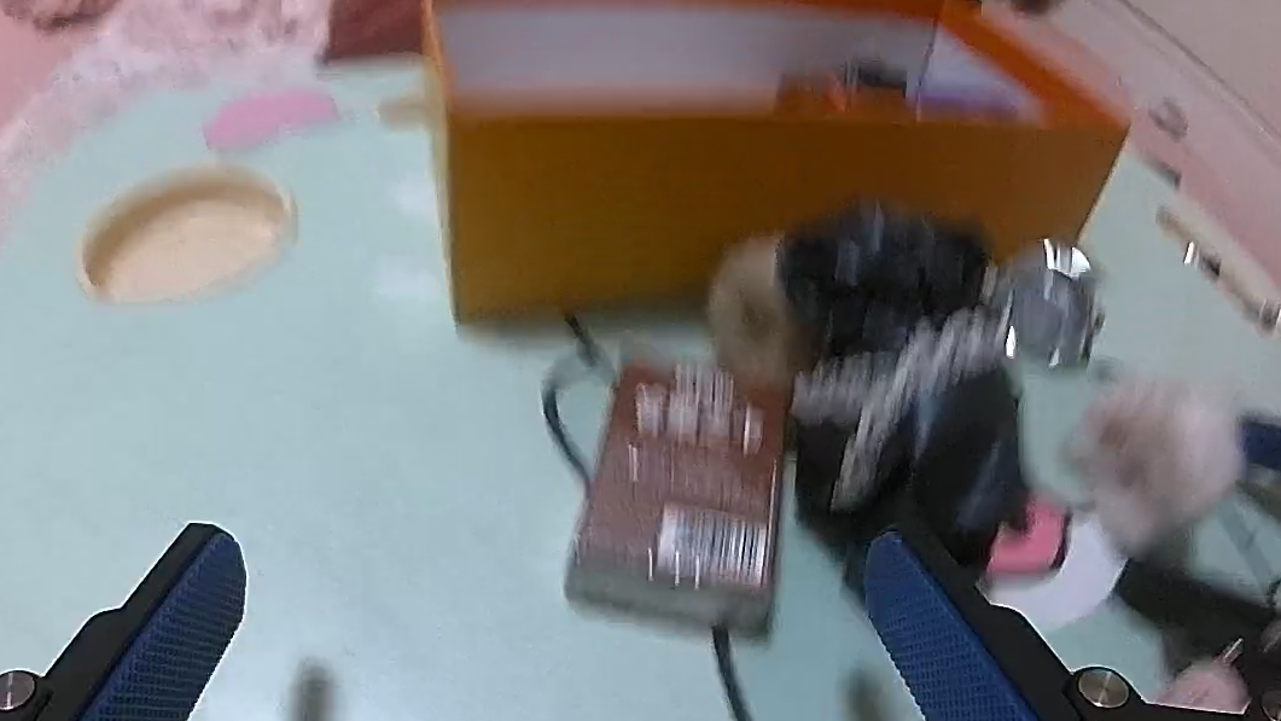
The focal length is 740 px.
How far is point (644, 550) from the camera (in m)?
0.14
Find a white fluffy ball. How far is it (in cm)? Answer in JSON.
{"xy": [1159, 449], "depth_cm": 13.9}
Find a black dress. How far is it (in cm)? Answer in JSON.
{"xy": [894, 341], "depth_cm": 13.9}
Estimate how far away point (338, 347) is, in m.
0.20
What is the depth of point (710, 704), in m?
0.13
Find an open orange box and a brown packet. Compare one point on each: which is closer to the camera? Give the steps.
Open orange box: at (749, 208), depth ≈ 19.3 cm
Brown packet: at (682, 498), depth ≈ 14.5 cm
Depths: 14.5 < 19.3
Closer: brown packet
